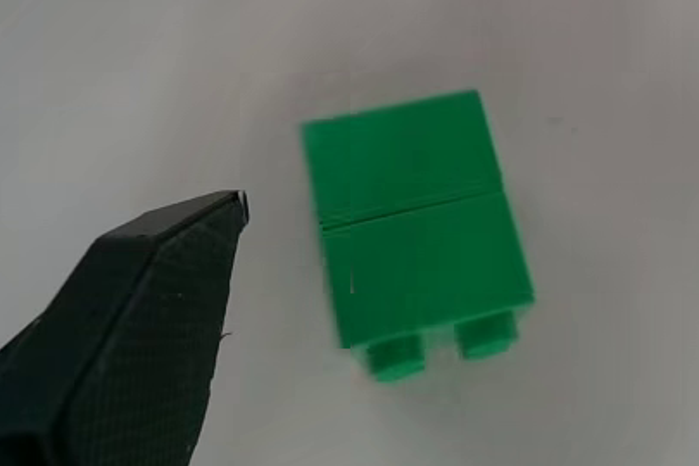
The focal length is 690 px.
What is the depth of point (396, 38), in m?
0.156
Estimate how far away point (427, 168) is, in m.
0.115
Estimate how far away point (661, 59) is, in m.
0.155
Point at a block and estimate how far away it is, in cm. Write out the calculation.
Pixel: (415, 233)
Endpoints: (392, 106), (439, 327)
Size in the image = √((439 − 392)² + (327 − 106)²) = 226 px
Physical size ≈ 3.9 cm
Depth = focal length × physical size ÷ size in the image = 690 × 3.9 ÷ 226 = 11.9 cm
